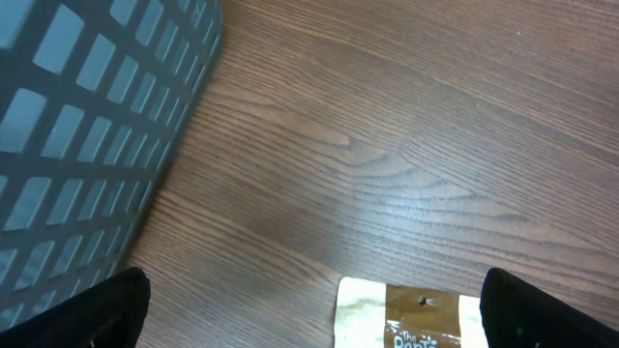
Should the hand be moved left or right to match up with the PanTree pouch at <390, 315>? right
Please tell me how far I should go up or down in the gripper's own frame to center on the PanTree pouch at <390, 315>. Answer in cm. 16.5 down
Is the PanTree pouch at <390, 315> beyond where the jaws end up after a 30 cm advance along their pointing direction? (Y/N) N
